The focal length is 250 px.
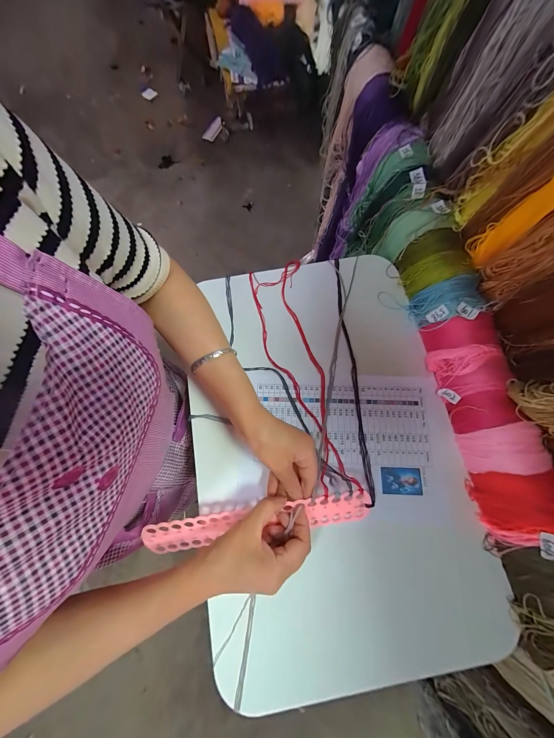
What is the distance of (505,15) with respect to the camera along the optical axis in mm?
303

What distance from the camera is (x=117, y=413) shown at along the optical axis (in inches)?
7.24

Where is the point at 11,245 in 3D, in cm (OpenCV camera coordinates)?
(-15.1, -7.0, 14.4)

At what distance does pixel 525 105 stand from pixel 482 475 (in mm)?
441

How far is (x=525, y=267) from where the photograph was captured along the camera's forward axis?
1.033 ft

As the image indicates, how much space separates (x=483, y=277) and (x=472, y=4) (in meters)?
0.367

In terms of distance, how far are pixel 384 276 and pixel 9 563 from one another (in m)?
0.534

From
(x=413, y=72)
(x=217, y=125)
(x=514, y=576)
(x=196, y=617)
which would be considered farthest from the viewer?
(x=217, y=125)

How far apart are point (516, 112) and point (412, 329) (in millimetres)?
268

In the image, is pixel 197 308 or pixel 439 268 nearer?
pixel 197 308

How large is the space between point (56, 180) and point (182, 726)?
1.619 metres

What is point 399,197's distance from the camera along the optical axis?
42.7cm

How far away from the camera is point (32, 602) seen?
0.158 m

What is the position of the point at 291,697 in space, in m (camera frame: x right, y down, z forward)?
(0.018, 0.390, 0.299)

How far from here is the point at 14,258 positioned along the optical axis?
0.475ft

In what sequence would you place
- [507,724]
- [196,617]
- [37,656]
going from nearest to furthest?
[37,656] < [507,724] < [196,617]

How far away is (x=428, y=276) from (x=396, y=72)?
16.09 inches

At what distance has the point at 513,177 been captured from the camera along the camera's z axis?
0.319 meters

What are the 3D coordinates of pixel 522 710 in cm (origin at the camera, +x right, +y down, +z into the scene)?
(31.8, 44.2, 32.7)

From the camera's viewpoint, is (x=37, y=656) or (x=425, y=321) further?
(x=425, y=321)

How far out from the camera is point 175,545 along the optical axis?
33.6cm

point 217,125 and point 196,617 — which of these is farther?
point 217,125

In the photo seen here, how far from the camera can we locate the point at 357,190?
53.9 cm
